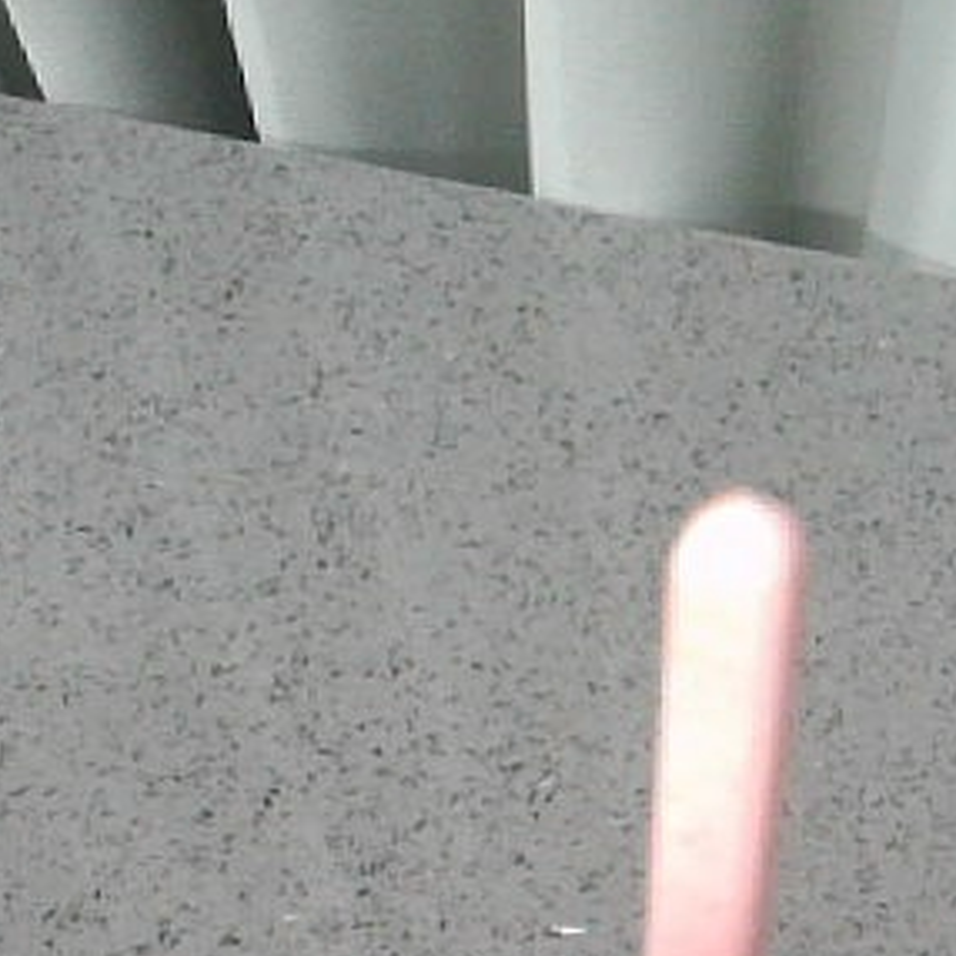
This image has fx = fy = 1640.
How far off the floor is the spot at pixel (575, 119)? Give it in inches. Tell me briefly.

Relative to the floor, the height of the spot at pixel (575, 119) is 0.8 inches.

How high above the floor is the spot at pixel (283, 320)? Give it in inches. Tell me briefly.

The spot at pixel (283, 320) is 0.0 inches above the floor.

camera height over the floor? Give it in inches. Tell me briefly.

The lens's height over the floor is 11.1 inches.

